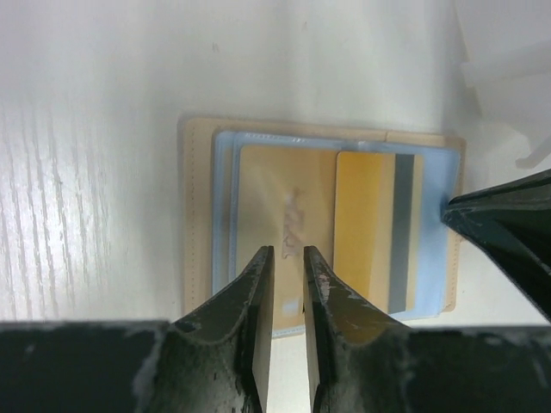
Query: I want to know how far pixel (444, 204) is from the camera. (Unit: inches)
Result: About 8 in
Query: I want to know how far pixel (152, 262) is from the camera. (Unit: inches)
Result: About 6 in
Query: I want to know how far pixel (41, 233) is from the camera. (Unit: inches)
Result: About 6 in
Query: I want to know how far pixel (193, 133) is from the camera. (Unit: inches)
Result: About 6 in
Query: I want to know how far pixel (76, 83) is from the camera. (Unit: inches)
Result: About 6 in
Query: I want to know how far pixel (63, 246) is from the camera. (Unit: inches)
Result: About 6 in
